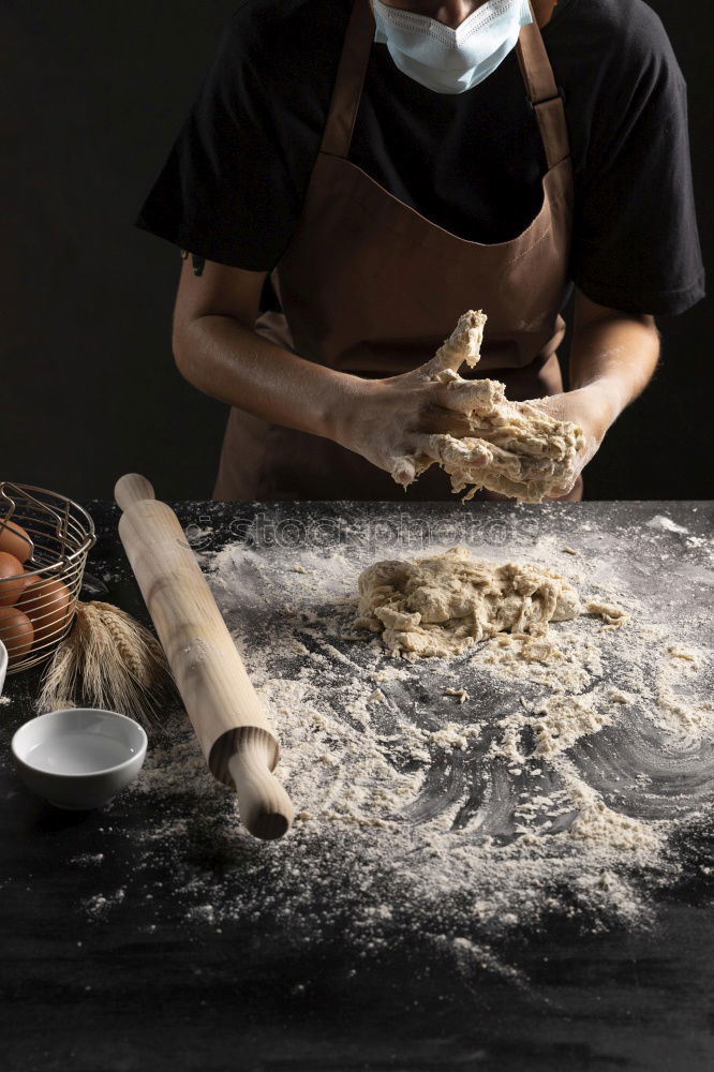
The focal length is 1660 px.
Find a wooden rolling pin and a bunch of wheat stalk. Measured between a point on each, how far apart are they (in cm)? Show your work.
Wooden rolling pin: pixel (204, 659), depth ≈ 123.9 cm
Bunch of wheat stalk: pixel (107, 666), depth ≈ 130.6 cm
Offset across the image ≈ 8.3 cm
Depth offset = 130.6 − 123.9 = 6.7 cm
Total distance = √(offset across the image² + depth offset²) = √(8.3² + 6.7²) = 10.7 cm
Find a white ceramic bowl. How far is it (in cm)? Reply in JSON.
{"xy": [79, 756], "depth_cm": 119.4}
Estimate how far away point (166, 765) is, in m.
1.22
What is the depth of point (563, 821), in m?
1.17
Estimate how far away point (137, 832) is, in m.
1.15
